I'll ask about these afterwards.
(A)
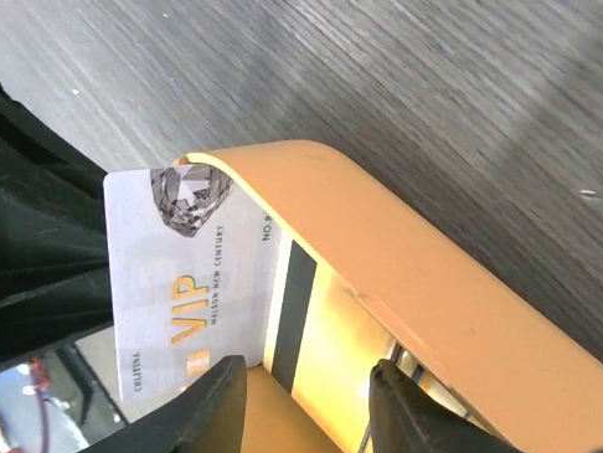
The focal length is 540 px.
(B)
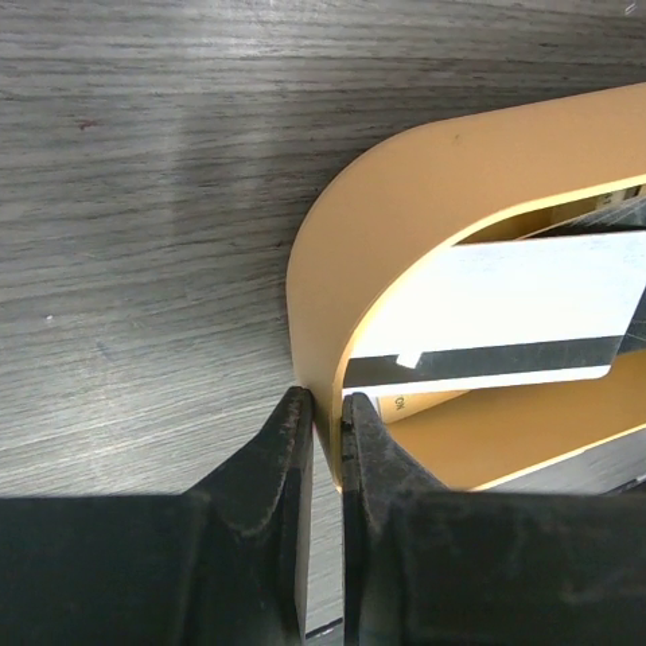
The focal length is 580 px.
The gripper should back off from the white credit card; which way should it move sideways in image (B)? left
